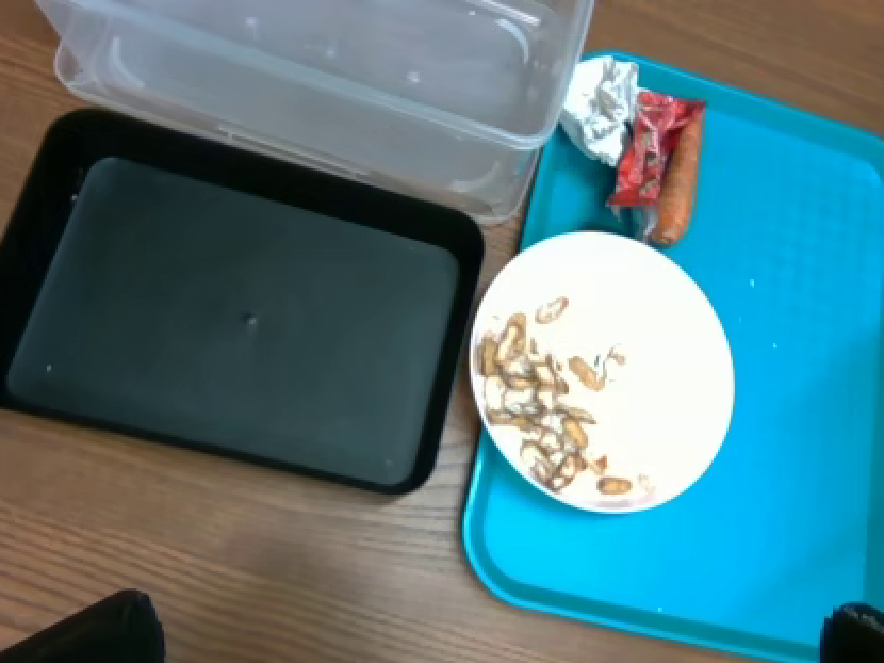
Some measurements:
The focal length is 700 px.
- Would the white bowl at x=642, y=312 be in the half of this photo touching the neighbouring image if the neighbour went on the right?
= yes
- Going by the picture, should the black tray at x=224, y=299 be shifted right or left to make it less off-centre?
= right
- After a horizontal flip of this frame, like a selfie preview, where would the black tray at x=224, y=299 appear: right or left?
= right
